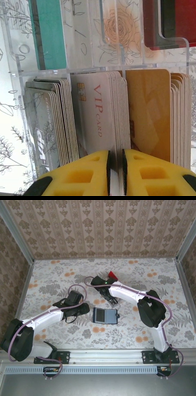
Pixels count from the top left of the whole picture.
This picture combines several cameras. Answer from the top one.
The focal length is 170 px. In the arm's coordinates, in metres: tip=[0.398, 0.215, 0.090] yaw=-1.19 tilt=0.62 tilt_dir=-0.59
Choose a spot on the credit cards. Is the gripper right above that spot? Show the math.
Credit cards: at (98, 116)
Spot straight below the gripper: (116, 157)
Error right in the image: about -0.008 m
Error up in the image: about 0.024 m
Image right, in the arm's axes = (cos(yaw), sin(yaw)) = (cos(-1.19), sin(-1.19)) = (0.372, -0.928)
Image up, in the arm's axes = (-sin(yaw), cos(yaw)) = (0.928, 0.372)
Move = error right * image right + error up * image up = -0.008 * (0.372, -0.928) + 0.024 * (0.928, 0.372) = (0.019, 0.016) m
Target = tip + move = (0.398, 0.215) + (0.019, 0.016) = (0.417, 0.231) m
Length of the move = sqrt(0.019^2 + 0.016^2) = 0.025 m
Lined up (within 0.02 m)? 0.025 >= 0.02, so no
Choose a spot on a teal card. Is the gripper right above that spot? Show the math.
Teal card: at (48, 31)
Spot straight below the gripper: (116, 157)
Error right in the image: about -0.021 m
Error up in the image: about 0.084 m
Image right, in the arm's axes = (cos(yaw), sin(yaw)) = (cos(-1.19), sin(-1.19)) = (0.372, -0.928)
Image up, in the arm's axes = (-sin(yaw), cos(yaw)) = (0.928, 0.372)
Move = error right * image right + error up * image up = -0.021 * (0.372, -0.928) + 0.084 * (0.928, 0.372) = (0.070, 0.051) m
Target = tip + move = (0.398, 0.215) + (0.070, 0.051) = (0.468, 0.266) m
Length of the move = sqrt(0.070^2 + 0.051^2) = 0.087 m
Lined up (within 0.02 m)? 0.087 >= 0.02, so no
